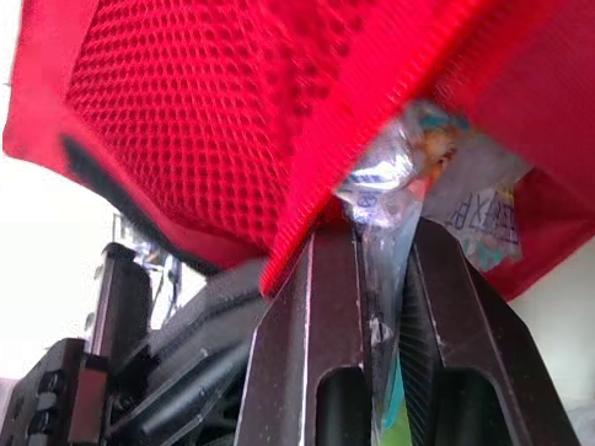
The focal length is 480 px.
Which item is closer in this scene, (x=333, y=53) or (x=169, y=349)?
(x=333, y=53)

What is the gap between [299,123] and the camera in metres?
0.089

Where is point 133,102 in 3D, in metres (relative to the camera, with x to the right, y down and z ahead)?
(-0.042, -0.031, 0.124)

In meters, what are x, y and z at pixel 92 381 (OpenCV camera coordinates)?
(-0.052, 0.040, 0.124)

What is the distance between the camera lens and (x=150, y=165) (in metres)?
0.126

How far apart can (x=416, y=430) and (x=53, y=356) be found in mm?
100

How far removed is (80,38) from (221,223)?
6.3 cm

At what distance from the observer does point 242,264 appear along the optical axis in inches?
4.55

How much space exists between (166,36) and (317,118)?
4.9cm

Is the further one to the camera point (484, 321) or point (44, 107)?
point (44, 107)

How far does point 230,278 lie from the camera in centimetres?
11.5

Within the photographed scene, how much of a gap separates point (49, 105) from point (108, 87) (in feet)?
0.102

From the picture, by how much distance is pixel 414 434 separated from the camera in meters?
0.072

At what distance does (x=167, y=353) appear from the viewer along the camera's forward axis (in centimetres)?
11.7

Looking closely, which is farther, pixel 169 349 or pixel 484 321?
pixel 169 349

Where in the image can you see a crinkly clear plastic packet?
[403,172]

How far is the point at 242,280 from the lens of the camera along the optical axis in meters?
0.110

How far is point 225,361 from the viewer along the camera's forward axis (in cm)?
10.2
